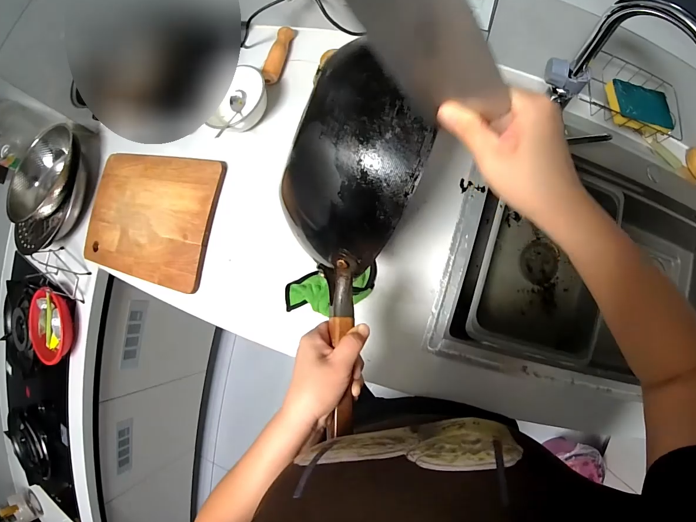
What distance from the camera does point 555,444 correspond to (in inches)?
42.59

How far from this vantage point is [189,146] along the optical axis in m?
0.645

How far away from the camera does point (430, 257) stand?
549 mm

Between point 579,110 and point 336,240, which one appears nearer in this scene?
point 336,240

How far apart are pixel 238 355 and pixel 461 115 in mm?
1486

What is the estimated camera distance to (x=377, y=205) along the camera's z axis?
0.987 feet

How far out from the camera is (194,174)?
2.039 ft

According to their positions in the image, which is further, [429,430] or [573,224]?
[429,430]

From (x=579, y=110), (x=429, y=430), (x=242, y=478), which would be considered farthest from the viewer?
(x=579, y=110)

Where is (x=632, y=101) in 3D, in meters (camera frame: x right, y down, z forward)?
(0.388, -0.233, 0.354)

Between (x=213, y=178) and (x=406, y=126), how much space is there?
447 millimetres

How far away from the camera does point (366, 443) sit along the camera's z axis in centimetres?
24.5

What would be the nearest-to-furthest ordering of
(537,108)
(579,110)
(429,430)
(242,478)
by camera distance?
(537,108)
(429,430)
(242,478)
(579,110)

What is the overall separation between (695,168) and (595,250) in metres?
0.575

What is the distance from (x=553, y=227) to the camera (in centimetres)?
21.9

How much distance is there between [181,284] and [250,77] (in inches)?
15.96

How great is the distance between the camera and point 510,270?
647mm

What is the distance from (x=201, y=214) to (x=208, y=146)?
14.1 cm

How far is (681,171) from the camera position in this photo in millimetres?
458

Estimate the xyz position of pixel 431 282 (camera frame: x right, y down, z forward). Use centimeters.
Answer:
(12.7, 3.4, 54.1)

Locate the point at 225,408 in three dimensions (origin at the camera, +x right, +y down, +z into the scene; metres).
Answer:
(-0.593, 0.674, 1.522)

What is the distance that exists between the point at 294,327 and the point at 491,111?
44.9cm
